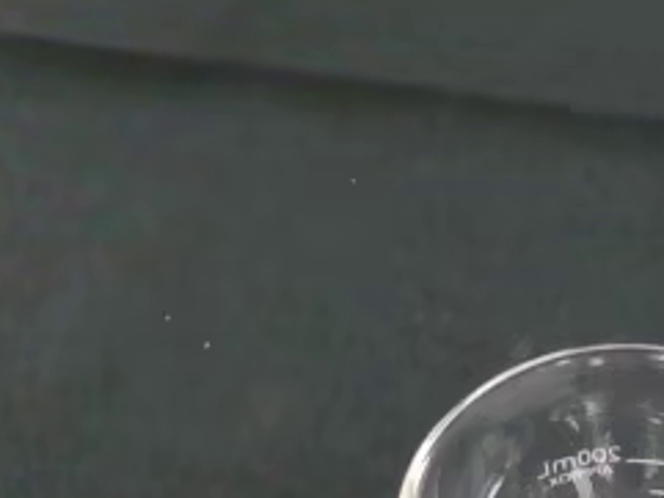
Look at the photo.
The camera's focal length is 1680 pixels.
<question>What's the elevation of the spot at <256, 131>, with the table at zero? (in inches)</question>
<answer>Roughly 0.0 in.</answer>
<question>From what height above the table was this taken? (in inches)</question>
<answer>Roughly 11.9 in.</answer>
